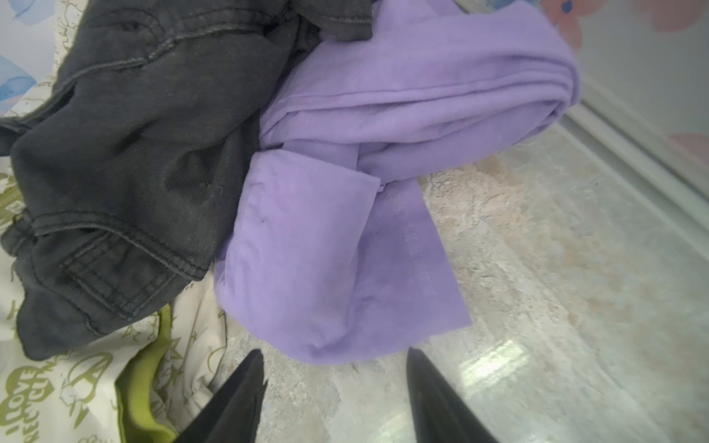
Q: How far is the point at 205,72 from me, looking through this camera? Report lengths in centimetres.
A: 12.9cm.
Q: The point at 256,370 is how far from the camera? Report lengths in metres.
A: 0.084m.
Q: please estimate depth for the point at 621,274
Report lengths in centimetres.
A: 13.5cm.
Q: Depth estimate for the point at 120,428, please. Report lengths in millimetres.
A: 144mm.
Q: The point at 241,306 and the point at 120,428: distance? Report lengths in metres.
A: 0.092m.
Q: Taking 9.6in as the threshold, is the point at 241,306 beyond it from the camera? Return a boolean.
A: False
